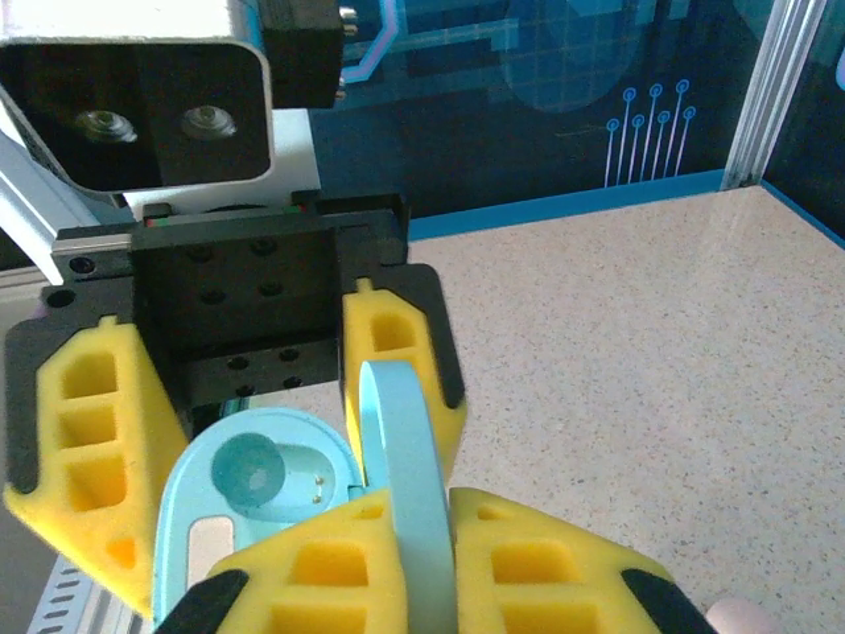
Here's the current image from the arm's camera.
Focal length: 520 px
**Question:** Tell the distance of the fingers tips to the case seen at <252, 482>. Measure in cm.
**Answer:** 4.0 cm

